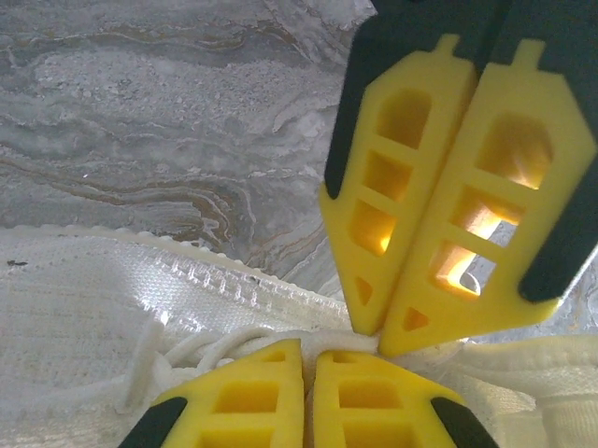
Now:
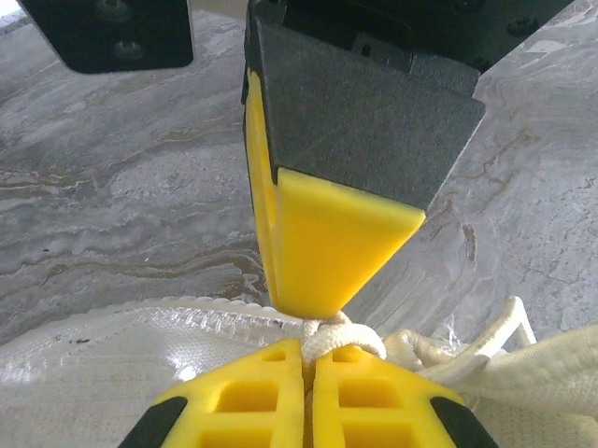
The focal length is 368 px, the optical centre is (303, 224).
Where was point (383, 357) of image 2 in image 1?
moved
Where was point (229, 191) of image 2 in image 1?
[192, 120]
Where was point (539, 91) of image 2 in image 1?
hidden
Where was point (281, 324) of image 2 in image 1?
[258, 281]
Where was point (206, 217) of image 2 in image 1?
[162, 143]
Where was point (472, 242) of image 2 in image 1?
hidden
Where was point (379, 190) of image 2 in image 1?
moved
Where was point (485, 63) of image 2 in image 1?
moved
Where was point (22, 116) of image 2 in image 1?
out of view
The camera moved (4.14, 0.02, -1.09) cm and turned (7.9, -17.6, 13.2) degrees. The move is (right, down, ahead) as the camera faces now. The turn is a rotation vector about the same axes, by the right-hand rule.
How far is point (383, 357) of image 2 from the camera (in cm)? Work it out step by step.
Match in image 1: it moved, so can't triangulate
Depth by eye ≈ 9.2 cm
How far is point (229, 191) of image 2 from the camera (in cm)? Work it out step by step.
Match in image 1: (192, 120)
Lens distortion: small
With the camera's turn undone = (192, 120) rotated by (-7.9, 17.6, -13.2) degrees = (295, 190)
Disparity in x = 295 - 229 = 66 px
Pixels from centre = 295 - 303 = -8 px
Depth = (focal length · move right - pixels from centre · move ahead) / disparity = (368 · 4.14 - (-8) · (-1.09)) / 66 = (1523.52 - 8.72) / 66 = 1514.8 / 66 = 23.0 cm
